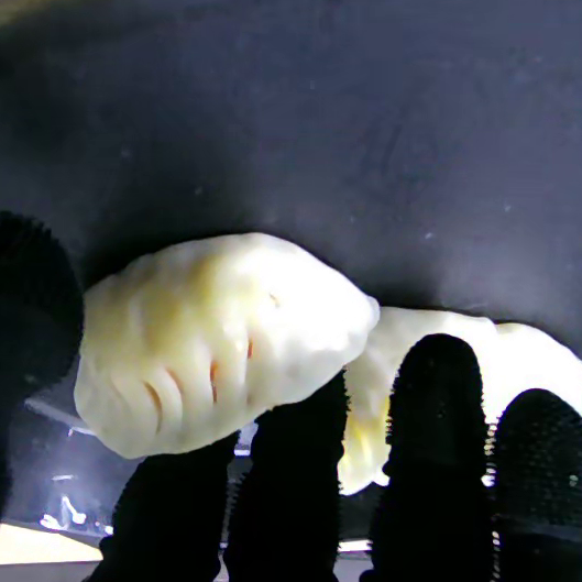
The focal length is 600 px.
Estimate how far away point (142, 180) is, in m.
0.10
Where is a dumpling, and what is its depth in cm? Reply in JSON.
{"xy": [228, 322], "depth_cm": 10.9}
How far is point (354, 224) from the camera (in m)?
0.12
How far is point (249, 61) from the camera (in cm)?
8.5
